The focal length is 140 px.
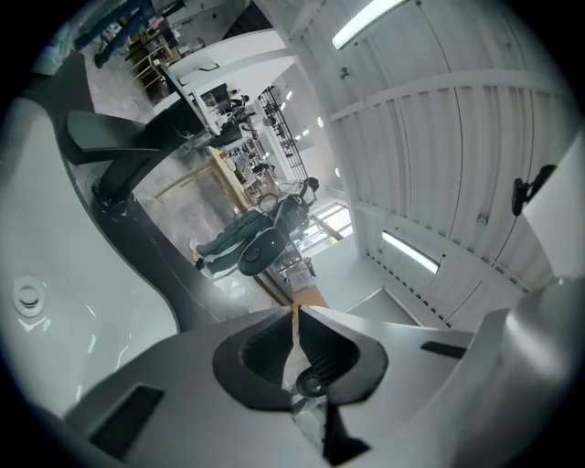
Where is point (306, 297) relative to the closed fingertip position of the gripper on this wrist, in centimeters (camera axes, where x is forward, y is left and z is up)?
(355.3, -31.3, -163.3)

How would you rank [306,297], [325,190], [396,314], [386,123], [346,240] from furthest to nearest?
[325,190]
[346,240]
[306,297]
[396,314]
[386,123]

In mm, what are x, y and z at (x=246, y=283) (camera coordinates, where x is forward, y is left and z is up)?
(2115, 792, -761)

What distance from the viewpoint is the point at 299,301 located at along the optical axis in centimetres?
364.1

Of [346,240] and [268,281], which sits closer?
[268,281]

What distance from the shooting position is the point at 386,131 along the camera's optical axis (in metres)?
1.453

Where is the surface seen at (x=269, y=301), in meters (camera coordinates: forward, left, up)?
(2.606, 0.520, -1.289)

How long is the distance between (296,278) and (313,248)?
1703 millimetres

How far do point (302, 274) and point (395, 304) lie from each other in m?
2.624

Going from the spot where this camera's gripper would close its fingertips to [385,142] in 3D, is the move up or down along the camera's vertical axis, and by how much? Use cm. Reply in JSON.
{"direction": "up", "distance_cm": 145.6}

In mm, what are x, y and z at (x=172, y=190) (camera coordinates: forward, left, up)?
(1283, 1465, 557)

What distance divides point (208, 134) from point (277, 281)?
3.271 metres

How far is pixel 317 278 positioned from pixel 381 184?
315.2cm

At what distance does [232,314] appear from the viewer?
28.9 cm

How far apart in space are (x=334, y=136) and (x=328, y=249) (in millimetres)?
3599

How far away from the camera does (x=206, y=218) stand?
73.69 inches

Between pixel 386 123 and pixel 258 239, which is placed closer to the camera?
pixel 258 239

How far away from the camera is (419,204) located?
5.256 ft

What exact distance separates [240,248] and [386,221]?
8.238 ft

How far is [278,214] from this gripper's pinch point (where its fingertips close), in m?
1.038

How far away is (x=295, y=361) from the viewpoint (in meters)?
1.918

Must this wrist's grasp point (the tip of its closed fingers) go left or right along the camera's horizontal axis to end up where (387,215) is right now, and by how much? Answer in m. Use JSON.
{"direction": "right", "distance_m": 1.709}

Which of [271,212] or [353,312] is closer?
[271,212]

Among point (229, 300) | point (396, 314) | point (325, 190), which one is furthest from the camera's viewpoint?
point (325, 190)

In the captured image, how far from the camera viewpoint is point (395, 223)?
2199 millimetres

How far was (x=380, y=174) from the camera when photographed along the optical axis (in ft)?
6.693

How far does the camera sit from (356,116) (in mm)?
1735
